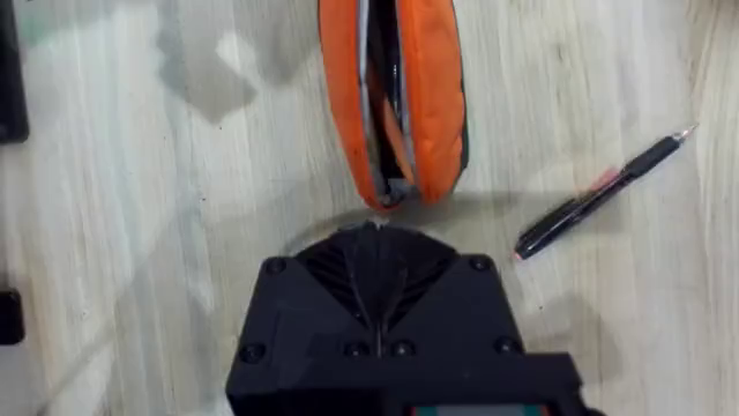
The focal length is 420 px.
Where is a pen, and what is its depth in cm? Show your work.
Pixel: (581, 206)
Edges: (514, 254), (685, 129)
Apparent size = sqrt((685 - 514)^2 + (254 - 129)^2) = 212 px
Physical size: about 14.3 cm
Depth = focal length * physical size / apparent size = 420 * 14.3 / 212 = 28.3 cm
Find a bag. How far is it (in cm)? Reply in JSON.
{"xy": [388, 38], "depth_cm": 23.2}
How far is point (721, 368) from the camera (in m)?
0.29
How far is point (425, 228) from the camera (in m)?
0.32
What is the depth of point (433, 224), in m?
0.32
